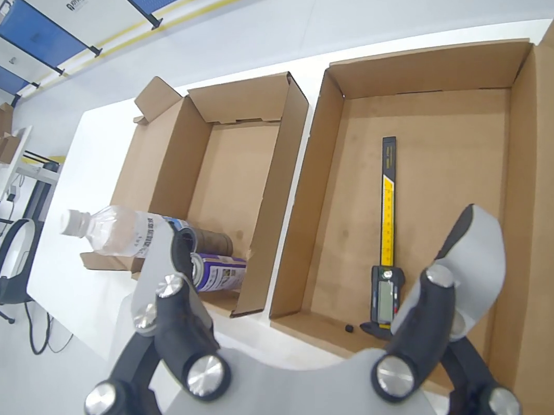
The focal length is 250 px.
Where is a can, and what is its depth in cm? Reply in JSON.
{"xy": [213, 273], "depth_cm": 29.1}
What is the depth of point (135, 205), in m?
0.445
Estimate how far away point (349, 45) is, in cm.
138.5
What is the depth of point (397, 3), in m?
1.322
